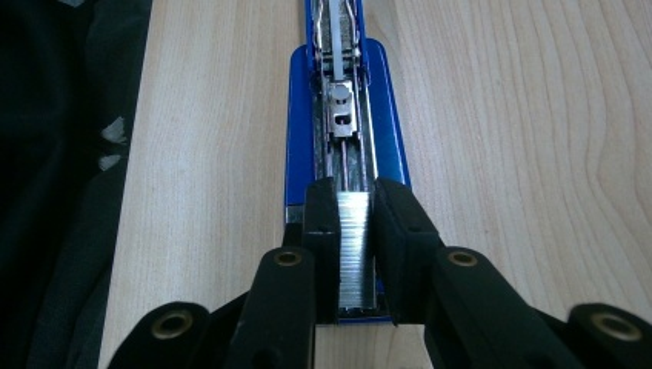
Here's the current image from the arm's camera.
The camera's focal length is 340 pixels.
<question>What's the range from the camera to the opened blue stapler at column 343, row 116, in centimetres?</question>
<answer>13.4 cm</answer>
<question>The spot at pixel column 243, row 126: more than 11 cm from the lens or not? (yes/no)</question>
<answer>yes</answer>
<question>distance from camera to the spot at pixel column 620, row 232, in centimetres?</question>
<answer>14.2 cm</answer>
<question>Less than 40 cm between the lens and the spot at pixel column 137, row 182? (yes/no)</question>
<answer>yes</answer>
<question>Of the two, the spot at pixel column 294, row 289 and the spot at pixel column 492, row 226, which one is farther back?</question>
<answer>the spot at pixel column 492, row 226</answer>
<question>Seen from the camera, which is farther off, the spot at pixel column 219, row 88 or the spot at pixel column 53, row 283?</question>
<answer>the spot at pixel column 53, row 283</answer>
